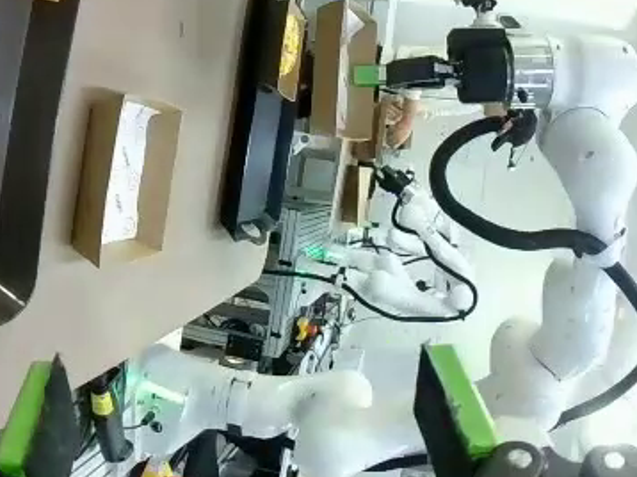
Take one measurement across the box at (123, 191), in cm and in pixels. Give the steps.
Physical size ~ 15.4 cm
Edges: (113, 262), (138, 97)
Apparent size = sqrt((138 - 113)**2 + (262 - 97)**2) = 167 px
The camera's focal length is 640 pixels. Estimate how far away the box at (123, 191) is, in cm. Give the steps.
Distance from the camera = focal length * physical size / apparent size = 640 * 15.4 / 167 = 59.0 cm
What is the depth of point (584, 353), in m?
0.684
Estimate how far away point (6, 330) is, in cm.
42.5
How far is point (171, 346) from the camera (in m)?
1.160
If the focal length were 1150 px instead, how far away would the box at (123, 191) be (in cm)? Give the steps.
Distance from the camera = focal length * physical size / apparent size = 1150 * 15.4 / 167 = 106.0 cm
